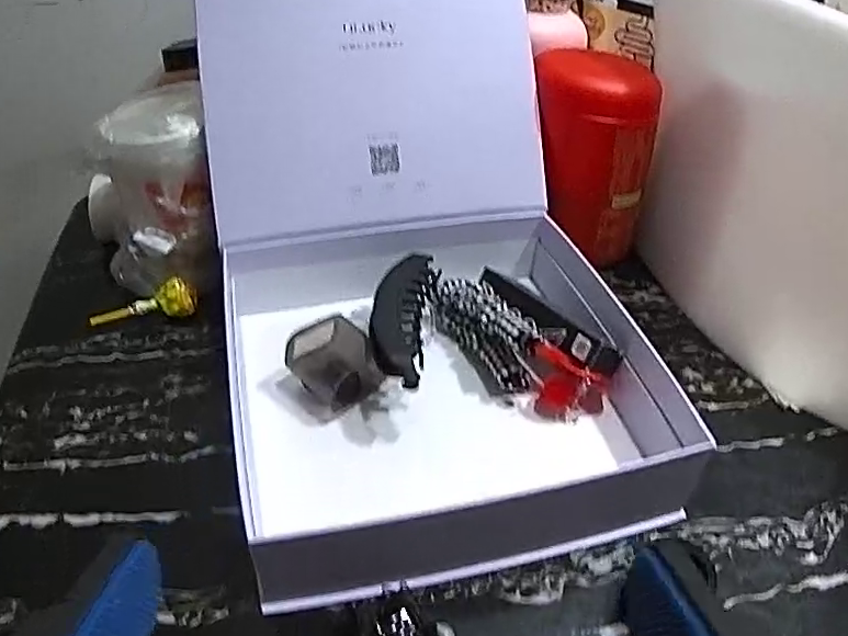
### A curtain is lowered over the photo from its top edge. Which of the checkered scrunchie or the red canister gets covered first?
The red canister.

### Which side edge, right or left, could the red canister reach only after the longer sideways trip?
Left.

